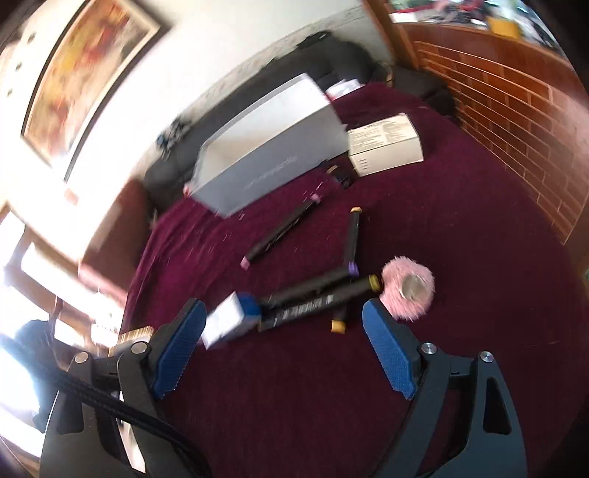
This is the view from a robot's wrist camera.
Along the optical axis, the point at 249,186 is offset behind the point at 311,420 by 22.6 centimeters.
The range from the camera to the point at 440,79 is 62.4 centimeters.
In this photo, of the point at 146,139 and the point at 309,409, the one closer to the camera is the point at 309,409.
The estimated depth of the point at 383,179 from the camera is 28.4 centimeters.
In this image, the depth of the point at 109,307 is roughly 125.9 centimeters.
